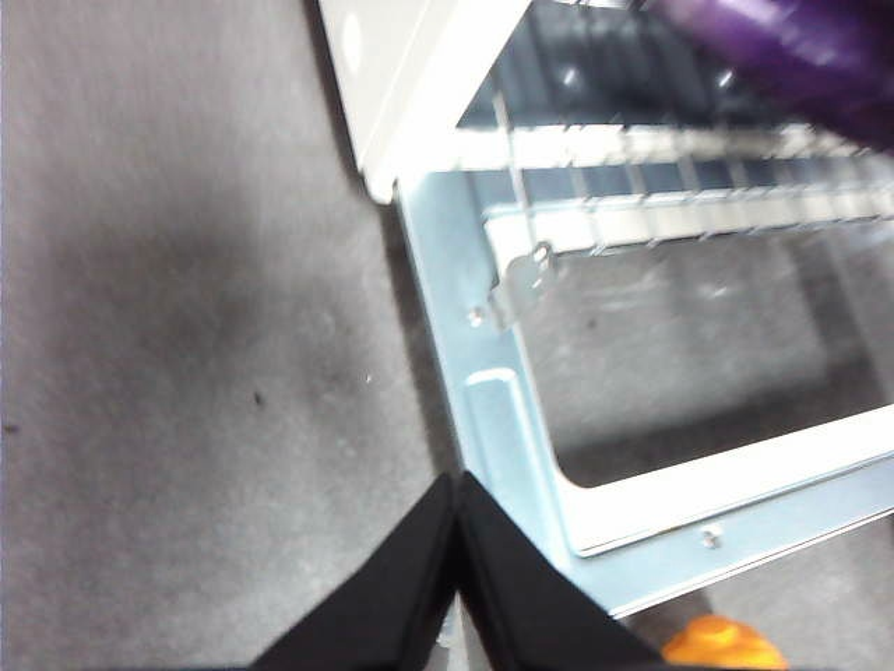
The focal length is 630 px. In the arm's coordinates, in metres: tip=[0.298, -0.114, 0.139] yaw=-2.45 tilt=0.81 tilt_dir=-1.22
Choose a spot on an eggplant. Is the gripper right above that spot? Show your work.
Eggplant: at (796, 58)
Where the gripper would land: (354, 540)
Offset right in the picture ≈ 0.149 m
Offset up in the picture ≈ 0.179 m
Picture right, in the arm's axes = (cos(yaw), sin(yaw)) = (cos(-2.45), sin(-2.45)) = (-0.770, -0.638)
Picture up, in the arm's axes = (-sin(yaw), cos(yaw)) = (0.638, -0.770)
Move = offset right * picture right + offset up * picture up = 0.149 * (-0.770, -0.638) + 0.179 * (0.638, -0.770) = (-0.001, -0.233) m
Goal = tip + move = (0.298, -0.114) + (-0.001, -0.233) = (0.297, -0.347) m
Distance to move = sqrt((-0.001)^2 + (-0.233)^2) = 0.233 m
Lined up (within 0.02 m)? 0.233 >= 0.02, so no
